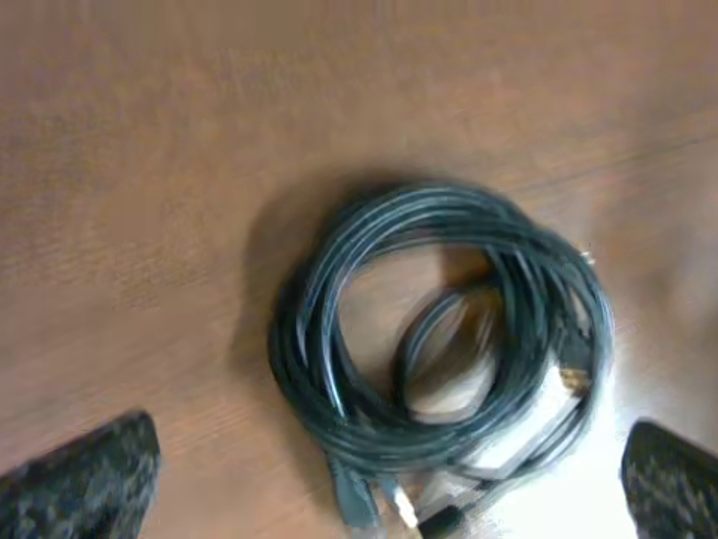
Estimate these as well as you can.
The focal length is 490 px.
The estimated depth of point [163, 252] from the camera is 19.0 centimetres.
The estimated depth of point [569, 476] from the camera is 24.2 centimetres.
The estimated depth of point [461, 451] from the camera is 21.2 centimetres.
